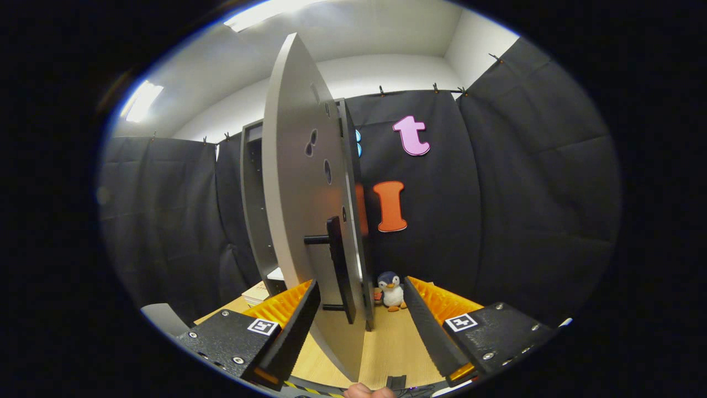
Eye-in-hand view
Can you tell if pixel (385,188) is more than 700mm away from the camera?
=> Yes
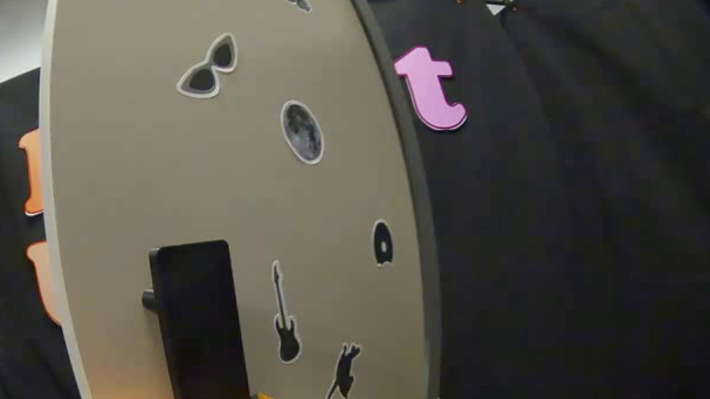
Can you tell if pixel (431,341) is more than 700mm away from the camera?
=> No
